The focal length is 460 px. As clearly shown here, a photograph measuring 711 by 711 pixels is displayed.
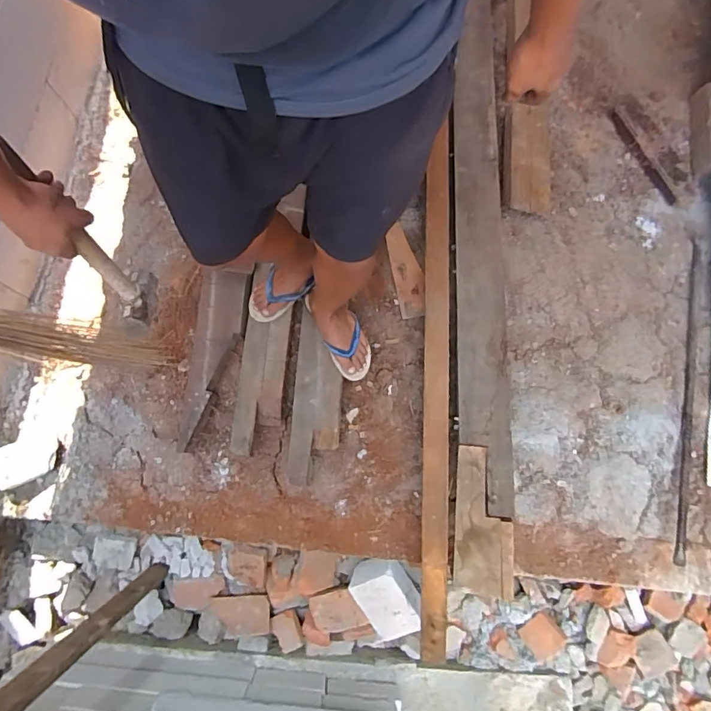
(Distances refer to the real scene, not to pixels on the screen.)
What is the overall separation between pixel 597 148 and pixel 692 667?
169.8 centimetres

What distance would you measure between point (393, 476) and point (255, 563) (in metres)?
0.57

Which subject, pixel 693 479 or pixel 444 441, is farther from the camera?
pixel 693 479

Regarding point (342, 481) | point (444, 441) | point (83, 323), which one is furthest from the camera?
point (83, 323)

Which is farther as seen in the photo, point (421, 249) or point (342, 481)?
point (421, 249)

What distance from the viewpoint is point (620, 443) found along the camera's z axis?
129.3 centimetres

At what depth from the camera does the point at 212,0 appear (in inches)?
10.04

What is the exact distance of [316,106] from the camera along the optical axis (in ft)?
1.55

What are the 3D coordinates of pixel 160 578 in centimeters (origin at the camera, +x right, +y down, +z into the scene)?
(-60.8, 69.4, 142.0)

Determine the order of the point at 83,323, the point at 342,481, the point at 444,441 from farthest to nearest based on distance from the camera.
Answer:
the point at 83,323 > the point at 342,481 > the point at 444,441

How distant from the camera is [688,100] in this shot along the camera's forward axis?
64.73 inches

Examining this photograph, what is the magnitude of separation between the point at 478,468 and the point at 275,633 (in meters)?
0.90

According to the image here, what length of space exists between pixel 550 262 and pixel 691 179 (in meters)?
0.62

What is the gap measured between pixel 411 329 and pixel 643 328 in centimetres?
69.2

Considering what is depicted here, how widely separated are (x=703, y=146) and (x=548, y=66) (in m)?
1.47

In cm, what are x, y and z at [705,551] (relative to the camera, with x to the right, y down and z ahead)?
(100.3, 56.0, 133.4)

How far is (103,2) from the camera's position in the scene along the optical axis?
10.17 inches

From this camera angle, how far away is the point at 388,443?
1247mm

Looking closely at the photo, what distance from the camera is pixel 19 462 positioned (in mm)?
1273

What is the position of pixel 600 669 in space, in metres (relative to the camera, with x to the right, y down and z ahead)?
(0.771, 0.989, 1.468)

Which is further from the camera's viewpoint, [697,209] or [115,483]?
[697,209]

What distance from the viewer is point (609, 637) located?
1.46m

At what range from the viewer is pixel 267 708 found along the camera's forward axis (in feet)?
3.85
